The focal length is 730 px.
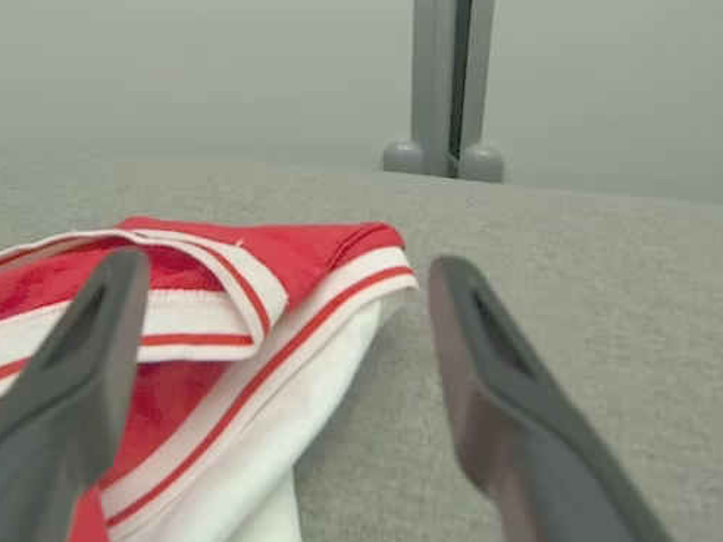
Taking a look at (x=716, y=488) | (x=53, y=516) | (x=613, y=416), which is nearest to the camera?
(x=53, y=516)

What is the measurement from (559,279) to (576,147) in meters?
0.372

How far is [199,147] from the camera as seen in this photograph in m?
0.720

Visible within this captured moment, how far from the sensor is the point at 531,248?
31.4 cm

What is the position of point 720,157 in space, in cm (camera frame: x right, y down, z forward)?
(29.2, -9.3, 60.6)

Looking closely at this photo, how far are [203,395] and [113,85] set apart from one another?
0.575 m

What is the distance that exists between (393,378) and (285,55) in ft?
1.529

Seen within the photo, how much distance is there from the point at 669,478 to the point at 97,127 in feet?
2.214

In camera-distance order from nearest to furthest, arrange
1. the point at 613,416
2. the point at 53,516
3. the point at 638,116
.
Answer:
the point at 53,516, the point at 613,416, the point at 638,116

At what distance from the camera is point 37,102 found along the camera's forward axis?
740mm

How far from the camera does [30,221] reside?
33.3cm

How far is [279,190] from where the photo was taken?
363 mm

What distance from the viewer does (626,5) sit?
555mm

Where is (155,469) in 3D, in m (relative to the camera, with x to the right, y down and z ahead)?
(-0.060, 0.057, 0.207)

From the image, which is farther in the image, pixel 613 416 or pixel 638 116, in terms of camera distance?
pixel 638 116

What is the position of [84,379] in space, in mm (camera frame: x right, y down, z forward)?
(-32, 12, 80)

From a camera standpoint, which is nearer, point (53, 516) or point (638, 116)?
point (53, 516)

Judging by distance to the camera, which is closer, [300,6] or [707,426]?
[707,426]

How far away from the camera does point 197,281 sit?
0.205 metres

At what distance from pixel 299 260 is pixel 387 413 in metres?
0.056

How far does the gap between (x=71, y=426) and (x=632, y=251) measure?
10.96 inches

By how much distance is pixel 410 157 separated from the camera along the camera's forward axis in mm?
663

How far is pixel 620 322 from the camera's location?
27.1 centimetres
